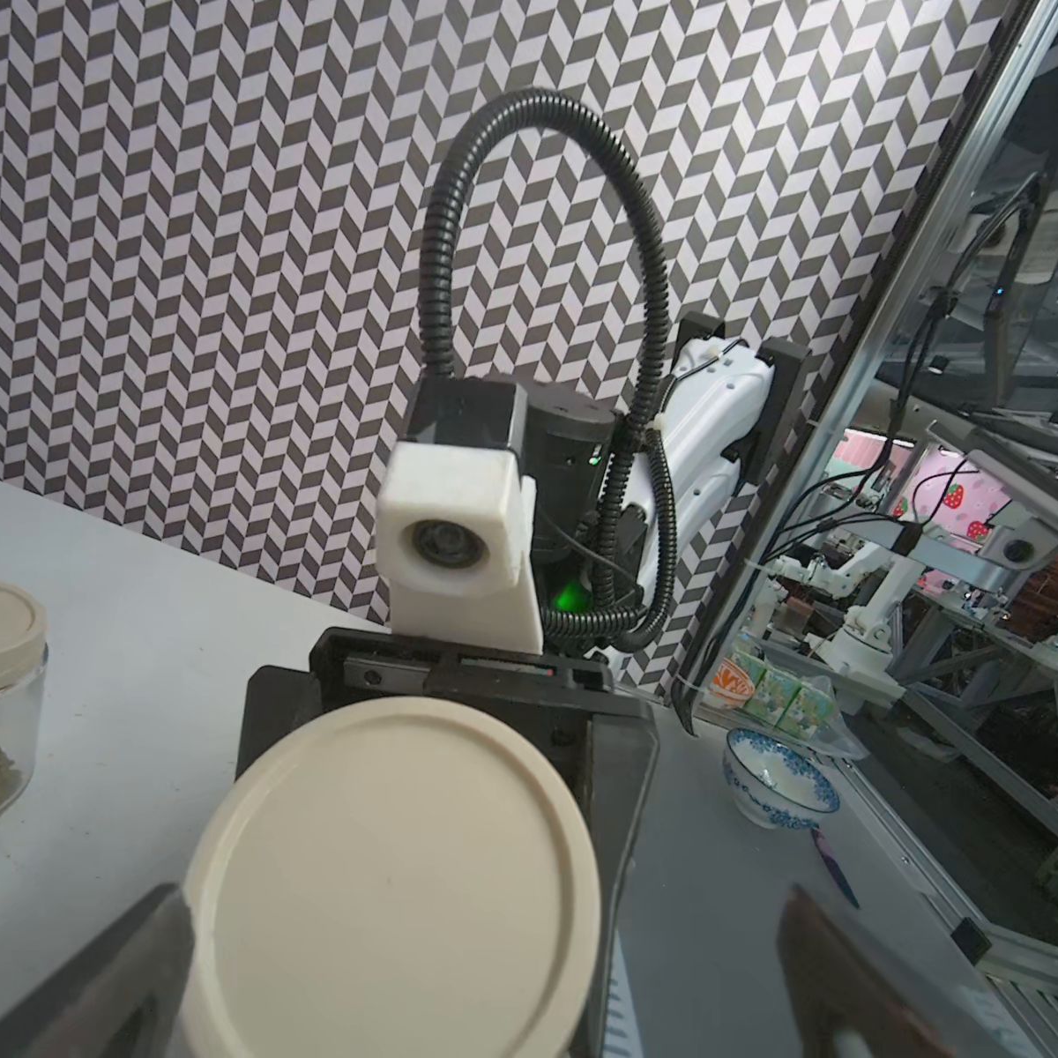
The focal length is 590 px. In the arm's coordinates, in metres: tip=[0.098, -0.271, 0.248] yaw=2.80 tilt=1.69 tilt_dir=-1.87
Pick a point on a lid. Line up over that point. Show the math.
Lid: pixel (391, 887)
Going straight down, the gripper lands at: (402, 1002)
Gap right in the picture ≈ -0.004 m
Gap up in the picture ≈ 0.018 m
Picture right, in the arm's axes = (cos(yaw), sin(yaw)) = (cos(2.80), sin(2.80)) = (-0.942, 0.335)
Picture up, in the arm's axes = (-sin(yaw), cos(yaw)) = (-0.335, -0.942)
Move = gap right × picture right + gap up × picture up = -0.004 × (-0.942, 0.335) + 0.018 × (-0.335, -0.942) = (-0.002, -0.018) m
Target = tip + move = (0.098, -0.271) + (-0.002, -0.018) = (0.096, -0.289) m
Length of the move = √((-0.002)² + (-0.018)²) = 0.018 m
Lined up already (within 0.02 m)? 0.018 < 0.02, so yes
